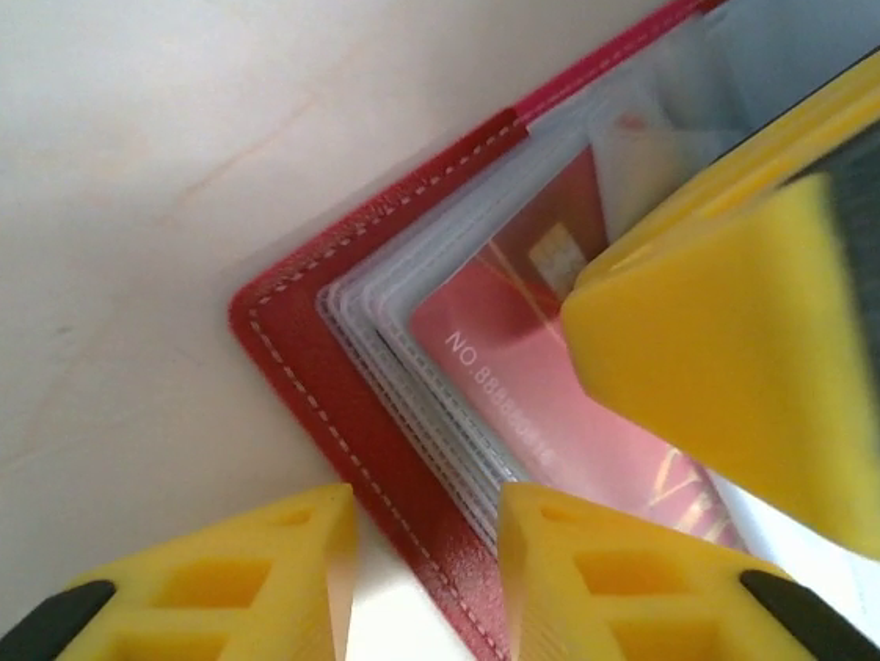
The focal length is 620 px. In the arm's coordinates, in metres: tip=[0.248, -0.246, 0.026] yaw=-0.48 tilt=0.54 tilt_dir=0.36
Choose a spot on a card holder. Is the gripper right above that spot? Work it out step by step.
Card holder: pixel (286, 363)
Spot straight below the gripper: (407, 493)
Error right in the picture ≈ -0.019 m
Error up in the picture ≈ 0.023 m
Picture right, in the arm's axes = (cos(yaw), sin(yaw)) = (cos(-0.48), sin(-0.48)) = (0.887, -0.462)
Picture up, in the arm's axes = (-sin(yaw), cos(yaw)) = (0.462, 0.887)
Move = error right × picture right + error up × picture up = -0.019 × (0.887, -0.462) + 0.023 × (0.462, 0.887) = (-0.006, 0.029) m
Target = tip + move = (0.248, -0.246) + (-0.006, 0.029) = (0.242, -0.217) m
Distance to move = √((-0.006)² + 0.029²) = 0.030 m
Lined up (within 0.02 m)? 0.030 ≥ 0.02, so no
